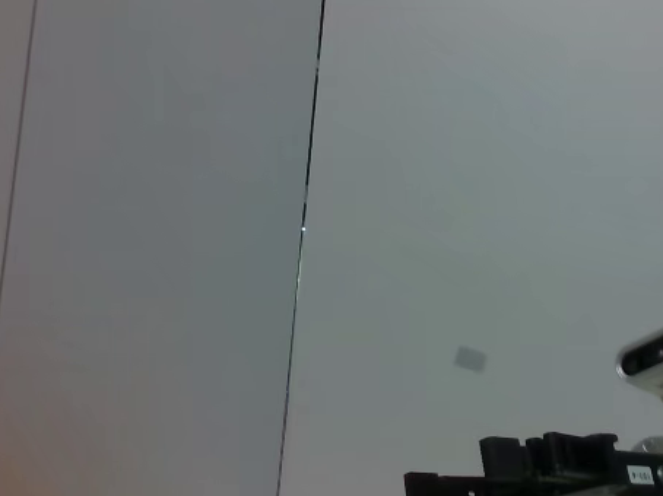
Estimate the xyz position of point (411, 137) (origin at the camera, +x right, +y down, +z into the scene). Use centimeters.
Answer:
(8.4, -11.6, 93.6)

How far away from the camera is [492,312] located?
0.876 m

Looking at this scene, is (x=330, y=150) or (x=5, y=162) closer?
(x=5, y=162)

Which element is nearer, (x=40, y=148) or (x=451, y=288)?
(x=40, y=148)

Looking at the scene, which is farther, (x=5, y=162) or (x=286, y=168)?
(x=286, y=168)

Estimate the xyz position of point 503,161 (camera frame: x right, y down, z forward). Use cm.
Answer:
(17.3, -8.8, 89.3)

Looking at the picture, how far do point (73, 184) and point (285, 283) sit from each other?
0.328m

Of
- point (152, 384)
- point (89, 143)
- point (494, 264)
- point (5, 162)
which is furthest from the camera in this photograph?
point (494, 264)

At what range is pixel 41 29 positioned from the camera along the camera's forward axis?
627 millimetres

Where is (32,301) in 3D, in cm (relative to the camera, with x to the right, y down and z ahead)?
(-20.5, 3.7, 62.5)

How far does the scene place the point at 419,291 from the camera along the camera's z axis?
2.983 feet

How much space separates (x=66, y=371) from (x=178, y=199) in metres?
0.186

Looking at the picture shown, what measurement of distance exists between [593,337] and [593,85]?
0.810 ft

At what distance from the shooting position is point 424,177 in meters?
0.924

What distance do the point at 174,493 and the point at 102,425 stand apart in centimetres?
12.2

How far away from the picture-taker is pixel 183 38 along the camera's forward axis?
77.1 centimetres

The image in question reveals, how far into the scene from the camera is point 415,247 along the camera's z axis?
0.917 m

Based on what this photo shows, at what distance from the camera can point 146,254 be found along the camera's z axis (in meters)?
0.734

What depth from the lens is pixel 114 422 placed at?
706 mm

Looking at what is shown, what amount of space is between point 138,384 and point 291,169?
0.315 m

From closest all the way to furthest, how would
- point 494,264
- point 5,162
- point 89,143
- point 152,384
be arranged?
point 5,162, point 89,143, point 152,384, point 494,264

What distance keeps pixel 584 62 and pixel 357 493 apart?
49.0cm

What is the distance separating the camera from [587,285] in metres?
0.843
